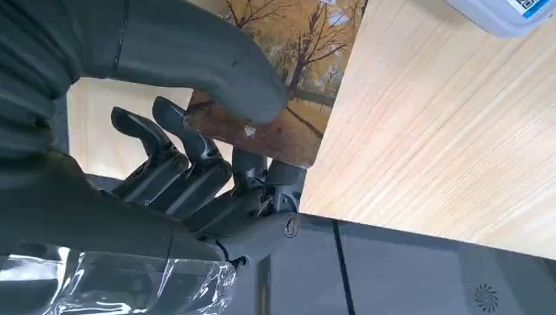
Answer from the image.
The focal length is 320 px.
Operator: Q: distance between pixel (483, 3) and pixel (350, 186), in cm?
Robot: 14.0 cm.
Operator: how far away is pixel (426, 66) from the camera in this shot
Report lengths in cm.
Robot: 16.6 cm.
Operator: How far do you reckon pixel (530, 265) is from pixel (326, 170), in cm?
Robot: 130.9 cm.
Operator: Which is closer to where the photo was taken from, pixel (483, 3) or pixel (522, 288)?
Robot: Pixel (483, 3).
Operator: Which is nearest the camera out of pixel (530, 265) and pixel (475, 177)?
Robot: Pixel (475, 177).
